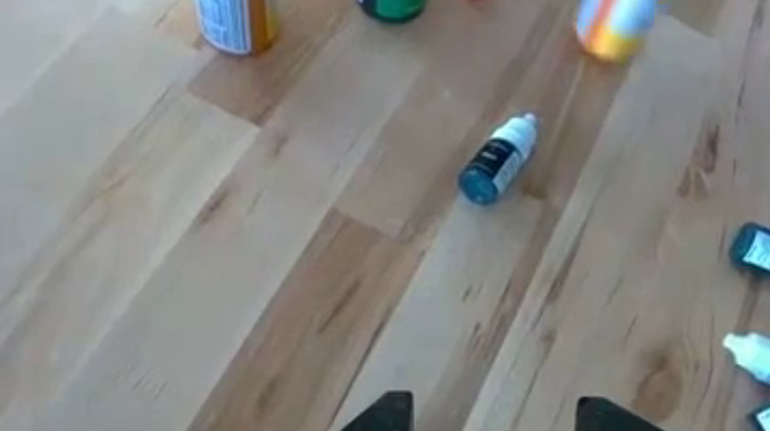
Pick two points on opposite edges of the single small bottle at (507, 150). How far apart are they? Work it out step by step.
Real size ≈ 4.9 cm
Edges: (468, 200), (535, 116)
Size in pixels = √((535 − 468)² + (200 − 116)²) = 107 px
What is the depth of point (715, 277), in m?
0.307
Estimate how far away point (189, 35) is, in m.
0.310
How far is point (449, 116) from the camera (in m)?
0.316
